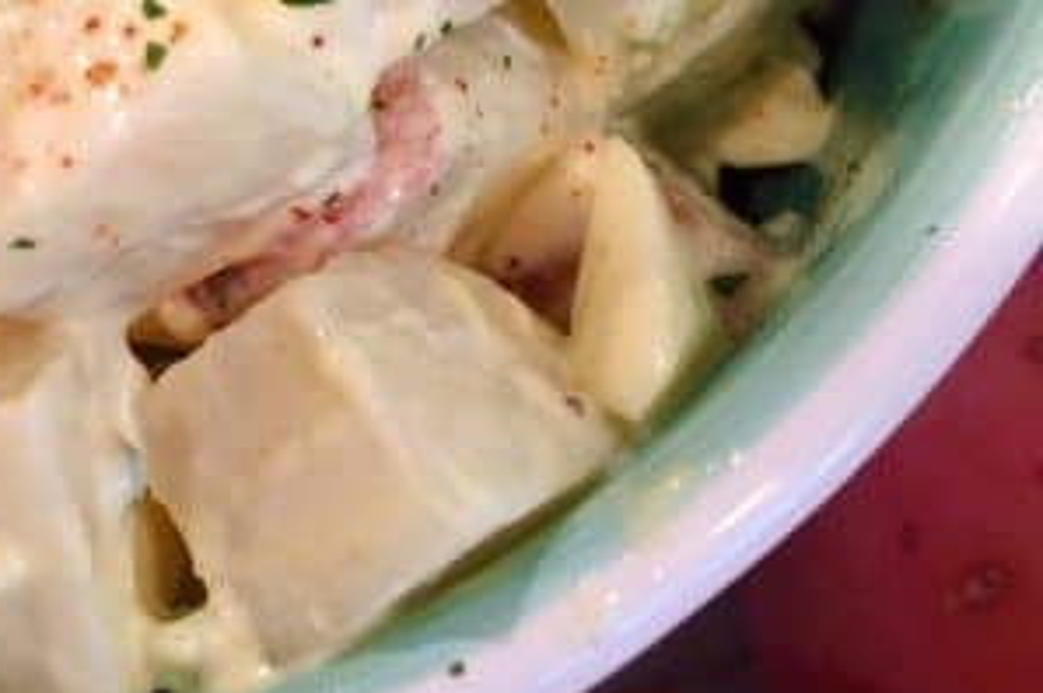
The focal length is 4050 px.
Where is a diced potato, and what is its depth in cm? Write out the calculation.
Location: (362, 442)
Edges: (183, 533), (558, 344)
Span in the image = sqrt((558 - 183)^2 + (533 - 344)^2) = 420 px
Actual span: about 2.8 cm
Distance from the camera = focal length * actual span / span in the image = 4050 * 2.8 / 420 = 27.0 cm
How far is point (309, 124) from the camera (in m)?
0.262
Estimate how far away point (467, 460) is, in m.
0.263
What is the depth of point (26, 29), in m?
0.266
